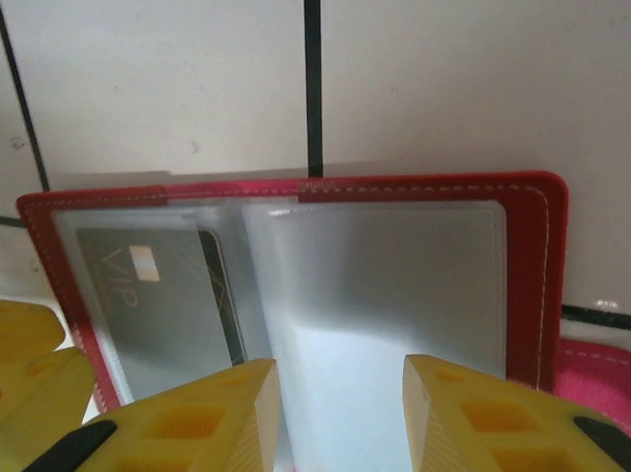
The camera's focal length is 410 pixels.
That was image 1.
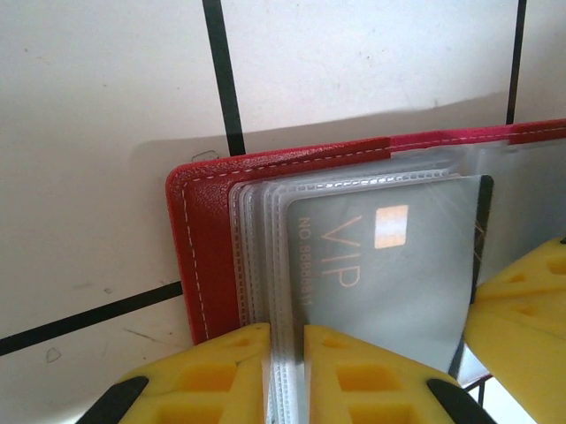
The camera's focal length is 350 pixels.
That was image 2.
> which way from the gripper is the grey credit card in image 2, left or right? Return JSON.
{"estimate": "right"}
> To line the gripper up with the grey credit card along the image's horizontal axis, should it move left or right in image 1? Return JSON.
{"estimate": "left"}
